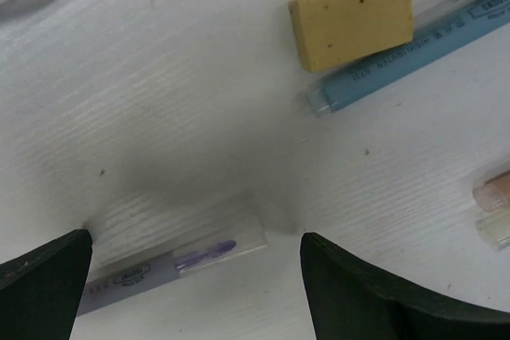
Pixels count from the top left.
left shift needed to align gripper with the light blue pen at pixel (484, 15)? Return JSON. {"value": false}
left shift needed to align gripper with the tan cube? Return JSON. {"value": false}
would 1.9 cm of forward travel leave the gripper short of the light blue pen at pixel (484, 15)
Return JSON. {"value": true}
